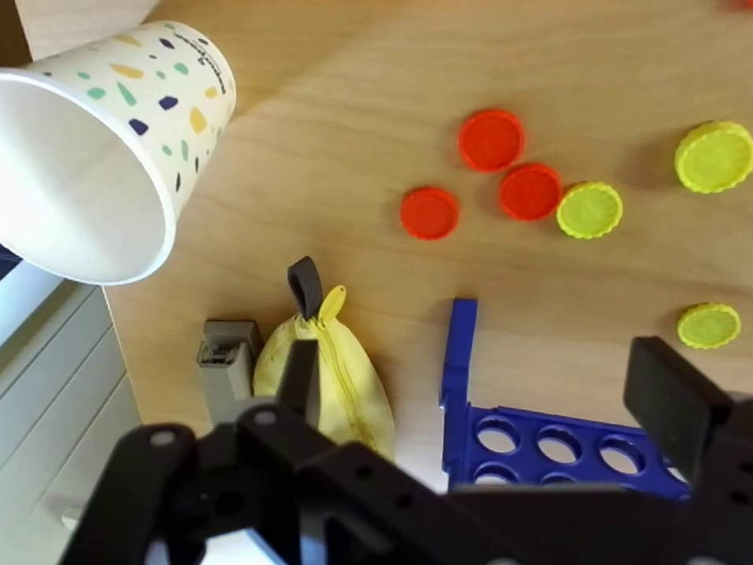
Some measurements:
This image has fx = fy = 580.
Looking at the red chip at [529, 191], how wide is it?
A. 3.2 centimetres
B. 5.0 centimetres
A
Estimate the distance between the camera and the red chip at [529, 191].
A. 103.1 centimetres
B. 29.8 centimetres
C. 55.4 centimetres
B
Estimate how far from the lens the blue gameboard at [589, 449] is.
A. 33.2 centimetres
B. 20.0 centimetres
A
What is the direct line distance between the wooden table at [349, 85] and the blue gameboard at [589, 449]?
A. 24.1 centimetres
B. 41.2 centimetres
A
What's the as-the-crow-flies distance from the yellow zippered pouch at [351, 385] to the red chip at [529, 191]?
A. 33.0 centimetres
B. 17.2 centimetres
C. 63.4 centimetres
B
